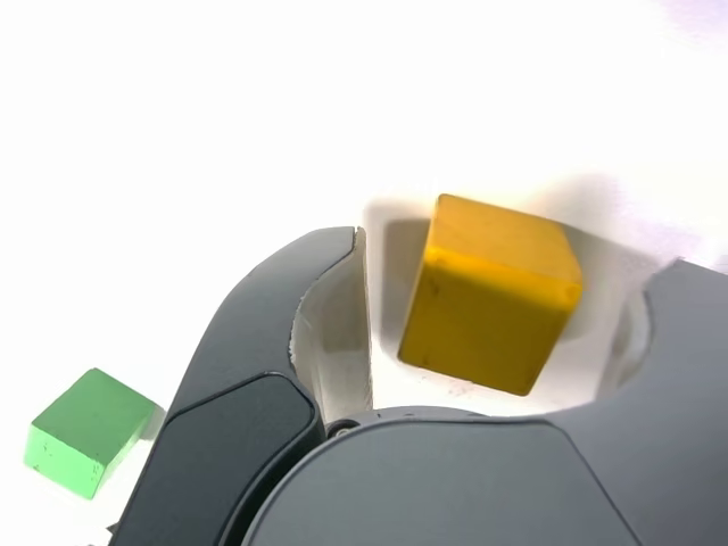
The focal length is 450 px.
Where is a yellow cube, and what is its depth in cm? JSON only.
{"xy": [488, 297], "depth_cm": 11.3}
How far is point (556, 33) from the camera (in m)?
0.116
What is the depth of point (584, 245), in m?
0.143
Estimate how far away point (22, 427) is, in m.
0.282
